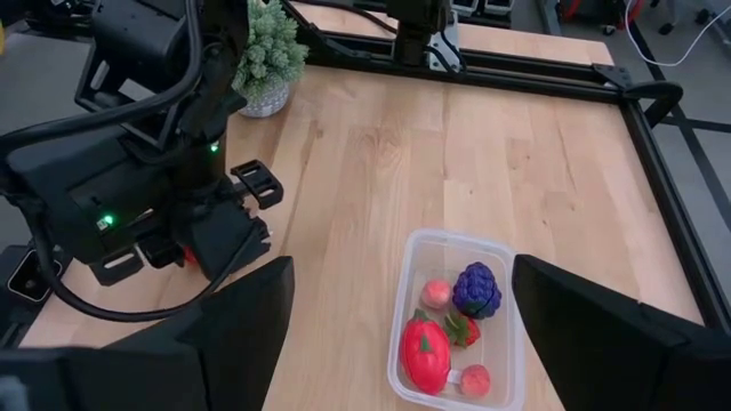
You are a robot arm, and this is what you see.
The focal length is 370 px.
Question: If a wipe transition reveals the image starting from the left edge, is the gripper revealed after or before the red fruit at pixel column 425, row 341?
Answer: before

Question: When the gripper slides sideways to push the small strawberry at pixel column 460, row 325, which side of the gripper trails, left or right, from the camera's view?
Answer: left

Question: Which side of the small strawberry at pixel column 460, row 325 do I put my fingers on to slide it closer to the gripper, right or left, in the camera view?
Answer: right

